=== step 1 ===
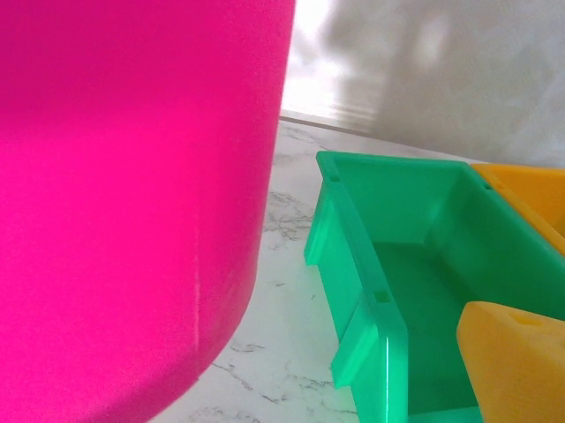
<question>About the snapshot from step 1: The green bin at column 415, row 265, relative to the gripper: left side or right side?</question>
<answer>Right</answer>
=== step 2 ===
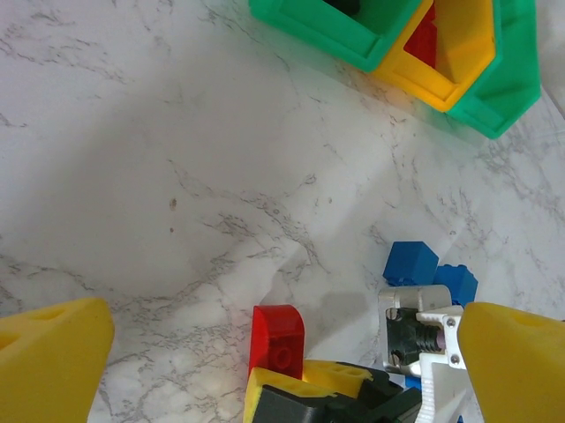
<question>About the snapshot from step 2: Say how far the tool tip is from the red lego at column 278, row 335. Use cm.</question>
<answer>13.3 cm</answer>
